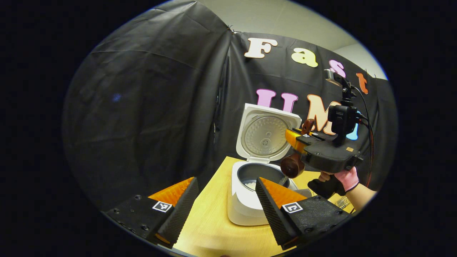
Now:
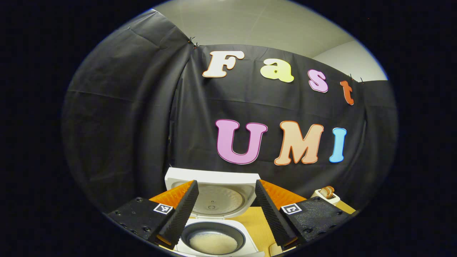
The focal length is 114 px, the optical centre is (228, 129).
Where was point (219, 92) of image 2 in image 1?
[259, 69]
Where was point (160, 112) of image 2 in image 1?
[213, 80]
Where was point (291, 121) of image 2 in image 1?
[316, 95]
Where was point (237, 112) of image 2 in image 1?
[274, 84]
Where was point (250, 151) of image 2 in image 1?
hidden
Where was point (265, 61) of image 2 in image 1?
[294, 49]
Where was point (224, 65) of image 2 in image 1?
[262, 49]
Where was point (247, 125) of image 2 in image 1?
[282, 94]
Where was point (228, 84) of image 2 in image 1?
[266, 63]
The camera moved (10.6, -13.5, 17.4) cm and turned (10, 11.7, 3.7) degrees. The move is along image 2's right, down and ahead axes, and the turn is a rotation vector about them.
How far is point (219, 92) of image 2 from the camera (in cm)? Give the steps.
In image 1: (259, 69)
Lens distortion: too large to triangulate
Depth by eye ~ 67.7 cm
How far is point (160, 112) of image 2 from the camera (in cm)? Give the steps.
In image 1: (213, 80)
Lens distortion: too large to triangulate
Depth by eye ~ 53.7 cm
